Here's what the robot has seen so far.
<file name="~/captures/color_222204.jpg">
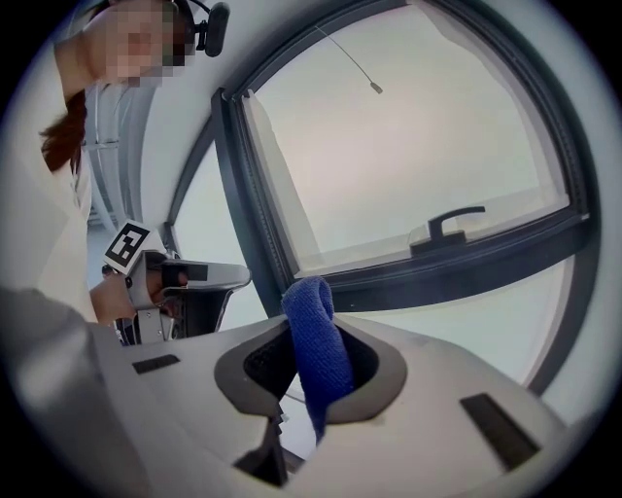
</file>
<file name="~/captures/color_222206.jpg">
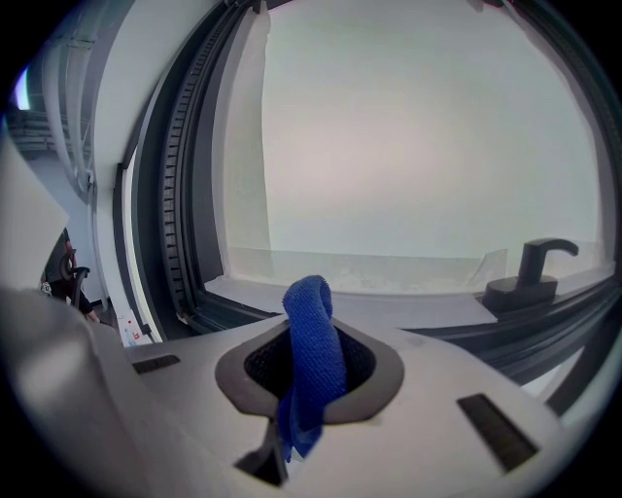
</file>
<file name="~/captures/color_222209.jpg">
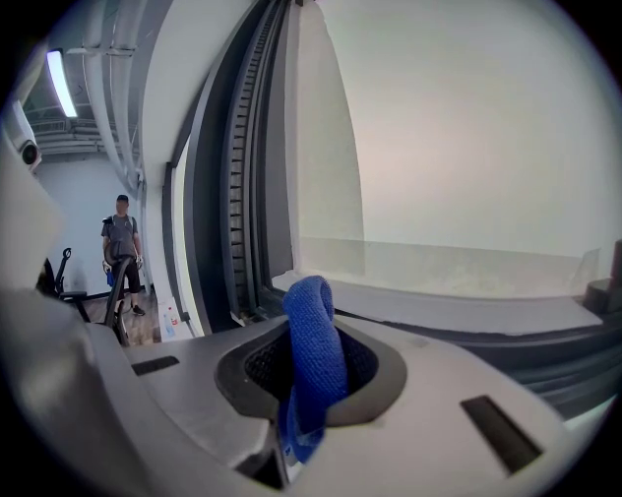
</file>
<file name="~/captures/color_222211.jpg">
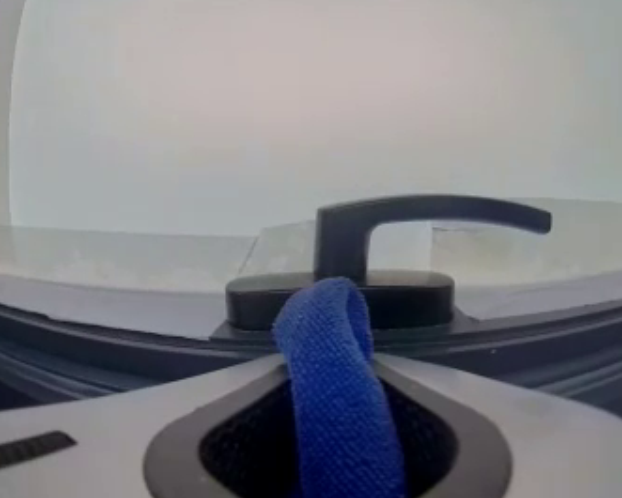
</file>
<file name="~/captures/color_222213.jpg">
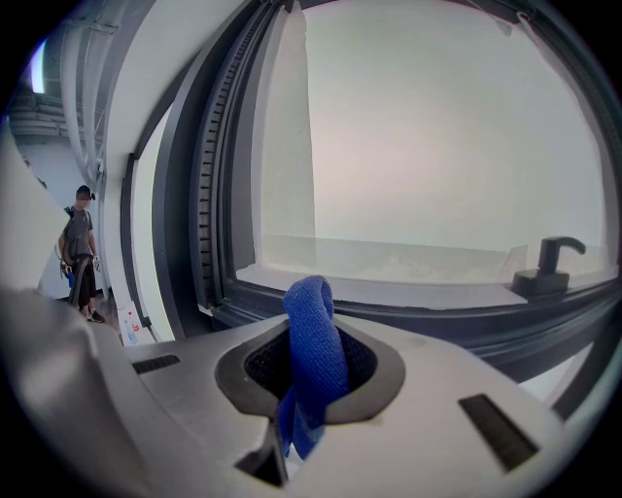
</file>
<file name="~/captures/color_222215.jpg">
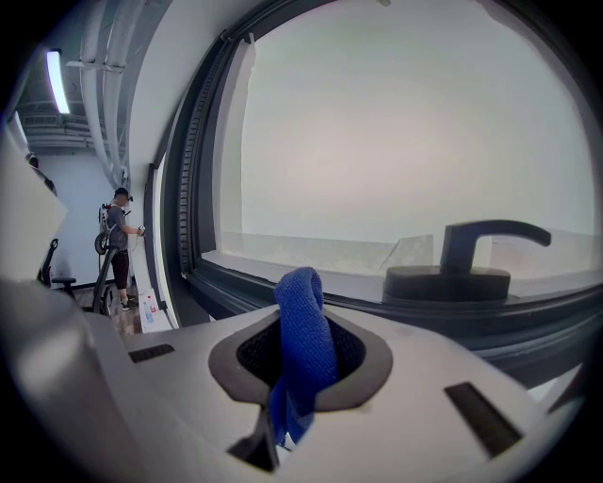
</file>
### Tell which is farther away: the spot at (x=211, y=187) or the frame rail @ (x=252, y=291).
It's the spot at (x=211, y=187).

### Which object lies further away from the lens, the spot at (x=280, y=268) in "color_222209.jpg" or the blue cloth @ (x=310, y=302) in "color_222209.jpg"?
The spot at (x=280, y=268) in "color_222209.jpg", it's more distant.

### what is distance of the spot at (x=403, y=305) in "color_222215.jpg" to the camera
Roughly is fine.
It's about 9 cm away.

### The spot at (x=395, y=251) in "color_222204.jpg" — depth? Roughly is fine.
33 cm or so.

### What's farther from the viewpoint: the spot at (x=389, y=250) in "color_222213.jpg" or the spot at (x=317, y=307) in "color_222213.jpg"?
Farther: the spot at (x=389, y=250) in "color_222213.jpg"

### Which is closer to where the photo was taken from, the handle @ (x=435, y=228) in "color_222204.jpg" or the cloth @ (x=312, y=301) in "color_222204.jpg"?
The cloth is nearer.

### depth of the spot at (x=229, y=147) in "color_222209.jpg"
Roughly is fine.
The depth is 13 cm.

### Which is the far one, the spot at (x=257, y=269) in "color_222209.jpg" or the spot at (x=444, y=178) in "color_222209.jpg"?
My answer is the spot at (x=257, y=269) in "color_222209.jpg".

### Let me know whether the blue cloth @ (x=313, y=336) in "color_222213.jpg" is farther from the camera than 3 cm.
yes

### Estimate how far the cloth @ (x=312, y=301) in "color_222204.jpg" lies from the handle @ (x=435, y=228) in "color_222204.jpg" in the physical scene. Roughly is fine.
Looks like 31 cm.

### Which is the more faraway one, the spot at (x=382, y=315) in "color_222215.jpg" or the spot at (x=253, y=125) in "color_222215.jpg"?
The spot at (x=253, y=125) in "color_222215.jpg".

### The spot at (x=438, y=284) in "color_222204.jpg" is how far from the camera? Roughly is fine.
About 23 cm.

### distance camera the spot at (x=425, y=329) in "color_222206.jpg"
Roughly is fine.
I'd estimate 9 cm.

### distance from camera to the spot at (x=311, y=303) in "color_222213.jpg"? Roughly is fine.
It's about 8 cm away.

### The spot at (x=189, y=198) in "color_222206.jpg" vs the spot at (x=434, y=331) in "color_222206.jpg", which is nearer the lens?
I'd say the spot at (x=434, y=331) in "color_222206.jpg".

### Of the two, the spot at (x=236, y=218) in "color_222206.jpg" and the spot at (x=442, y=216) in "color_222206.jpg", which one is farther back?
It's the spot at (x=236, y=218) in "color_222206.jpg".

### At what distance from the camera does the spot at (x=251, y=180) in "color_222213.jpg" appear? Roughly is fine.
That's 19 cm.

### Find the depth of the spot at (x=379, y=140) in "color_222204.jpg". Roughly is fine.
Roughly 28 cm from the viewpoint.

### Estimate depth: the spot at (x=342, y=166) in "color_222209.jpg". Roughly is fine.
Maybe 15 cm.

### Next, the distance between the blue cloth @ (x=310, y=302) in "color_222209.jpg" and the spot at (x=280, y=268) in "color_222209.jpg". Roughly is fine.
My estimate is 10 cm.

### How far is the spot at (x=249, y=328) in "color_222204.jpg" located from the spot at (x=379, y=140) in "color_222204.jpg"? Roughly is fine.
Close to 40 cm.

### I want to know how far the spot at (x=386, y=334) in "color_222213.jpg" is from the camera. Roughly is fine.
About 7 cm.

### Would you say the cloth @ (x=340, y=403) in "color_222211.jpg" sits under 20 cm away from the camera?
yes

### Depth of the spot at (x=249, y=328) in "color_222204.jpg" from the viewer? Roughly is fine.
I'd estimate 7 cm.

